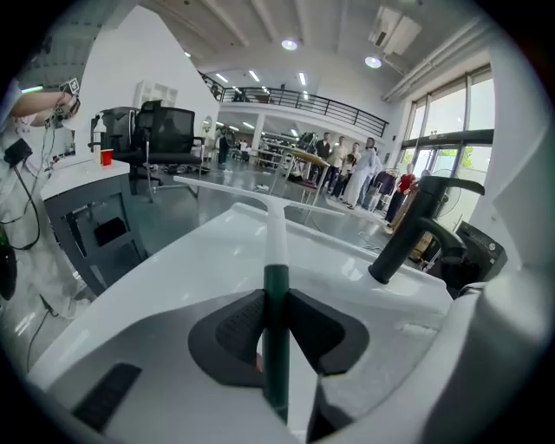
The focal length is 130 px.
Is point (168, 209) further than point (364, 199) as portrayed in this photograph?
No

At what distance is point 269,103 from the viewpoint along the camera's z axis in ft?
15.364

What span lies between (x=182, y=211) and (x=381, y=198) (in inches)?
190.71

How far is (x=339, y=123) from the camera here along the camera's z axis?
4.059m

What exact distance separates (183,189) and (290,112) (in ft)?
17.436

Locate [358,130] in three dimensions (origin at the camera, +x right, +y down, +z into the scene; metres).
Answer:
(3.141, -3.578, 3.944)

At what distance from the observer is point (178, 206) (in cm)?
108.5

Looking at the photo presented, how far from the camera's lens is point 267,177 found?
3.536m

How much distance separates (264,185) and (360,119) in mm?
5122

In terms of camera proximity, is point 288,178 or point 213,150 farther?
point 213,150

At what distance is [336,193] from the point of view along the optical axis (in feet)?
10.336

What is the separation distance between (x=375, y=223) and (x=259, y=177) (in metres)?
2.961

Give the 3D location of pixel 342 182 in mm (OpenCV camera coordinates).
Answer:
(1628, -1018, 3006)

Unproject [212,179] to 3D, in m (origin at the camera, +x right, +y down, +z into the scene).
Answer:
(-1.155, -0.785, 2.127)

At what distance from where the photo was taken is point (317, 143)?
11.215 ft

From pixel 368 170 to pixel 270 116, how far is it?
4.708 meters

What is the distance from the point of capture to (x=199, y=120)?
3.080 meters

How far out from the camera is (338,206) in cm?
272.1

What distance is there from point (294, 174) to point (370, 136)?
16.908 feet

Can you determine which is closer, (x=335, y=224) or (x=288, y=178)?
(x=288, y=178)

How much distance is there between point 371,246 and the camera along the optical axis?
4.630 ft

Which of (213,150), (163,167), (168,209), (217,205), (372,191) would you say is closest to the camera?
(168,209)

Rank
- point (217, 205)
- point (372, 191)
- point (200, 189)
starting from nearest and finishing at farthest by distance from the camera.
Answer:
point (217, 205)
point (200, 189)
point (372, 191)
